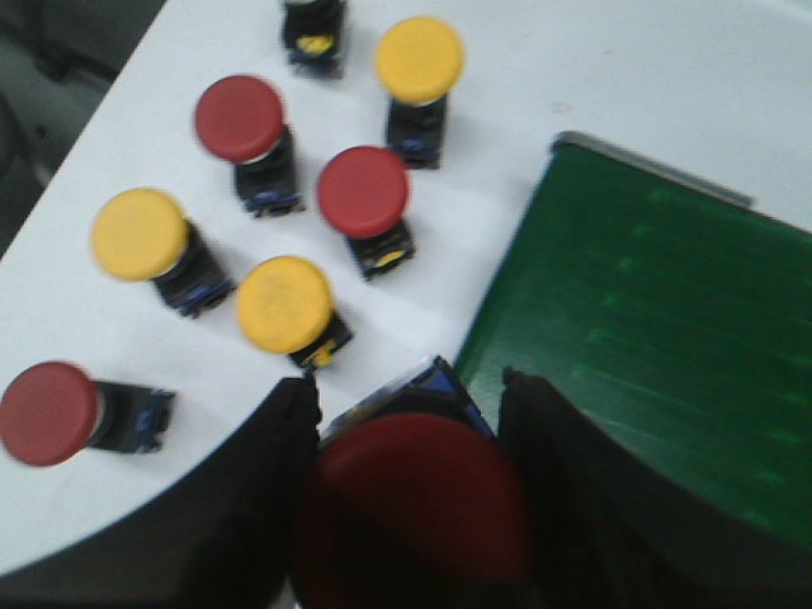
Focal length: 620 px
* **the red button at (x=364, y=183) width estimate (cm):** 3.7
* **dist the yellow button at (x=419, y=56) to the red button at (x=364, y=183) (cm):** 6.1
